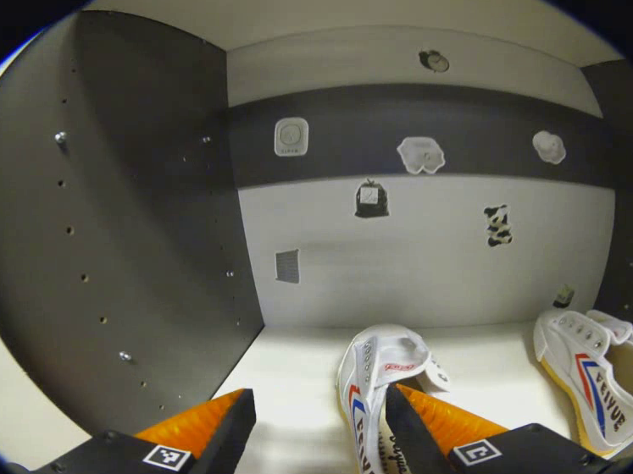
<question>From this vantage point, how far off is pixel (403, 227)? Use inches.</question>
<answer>10.8</answer>
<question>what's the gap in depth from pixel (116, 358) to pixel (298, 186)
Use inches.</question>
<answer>6.6</answer>
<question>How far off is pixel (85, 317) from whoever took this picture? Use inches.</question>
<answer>4.0</answer>
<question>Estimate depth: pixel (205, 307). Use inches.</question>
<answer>8.9</answer>
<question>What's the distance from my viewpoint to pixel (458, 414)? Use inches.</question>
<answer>3.4</answer>
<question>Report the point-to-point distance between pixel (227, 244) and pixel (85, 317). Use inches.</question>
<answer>7.1</answer>
